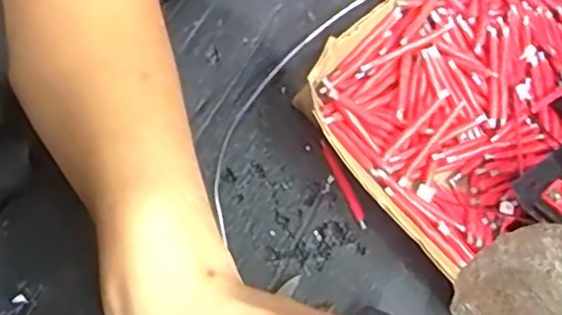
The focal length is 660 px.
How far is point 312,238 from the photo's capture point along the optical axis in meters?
0.37

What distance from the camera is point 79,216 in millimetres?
356

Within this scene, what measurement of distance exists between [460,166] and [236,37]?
0.16 m

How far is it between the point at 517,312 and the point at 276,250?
13.3 centimetres

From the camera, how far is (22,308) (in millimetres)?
337

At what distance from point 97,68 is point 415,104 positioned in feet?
0.60

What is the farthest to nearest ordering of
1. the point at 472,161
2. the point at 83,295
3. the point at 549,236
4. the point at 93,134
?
the point at 472,161
the point at 83,295
the point at 93,134
the point at 549,236

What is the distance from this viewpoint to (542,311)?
26.1 centimetres

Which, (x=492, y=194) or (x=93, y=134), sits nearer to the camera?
(x=93, y=134)

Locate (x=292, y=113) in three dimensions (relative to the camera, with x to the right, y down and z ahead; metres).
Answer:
(0.007, -0.027, 0.401)

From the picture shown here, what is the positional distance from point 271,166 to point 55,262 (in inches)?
5.00

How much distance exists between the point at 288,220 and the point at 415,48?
12.7 centimetres

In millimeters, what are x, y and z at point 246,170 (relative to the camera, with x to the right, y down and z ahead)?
(-19, 7, 380)

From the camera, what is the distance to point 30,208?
0.35 m

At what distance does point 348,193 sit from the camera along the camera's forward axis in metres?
0.38

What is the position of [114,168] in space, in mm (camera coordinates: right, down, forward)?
(-67, 4, 271)

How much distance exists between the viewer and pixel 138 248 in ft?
0.84

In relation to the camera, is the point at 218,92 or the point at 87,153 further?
the point at 218,92

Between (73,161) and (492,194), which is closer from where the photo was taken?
(73,161)

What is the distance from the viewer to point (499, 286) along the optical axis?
0.28m

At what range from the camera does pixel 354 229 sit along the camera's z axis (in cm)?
36.8

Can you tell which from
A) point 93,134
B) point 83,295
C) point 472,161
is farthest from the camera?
point 472,161

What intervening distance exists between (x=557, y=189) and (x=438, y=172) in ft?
0.26
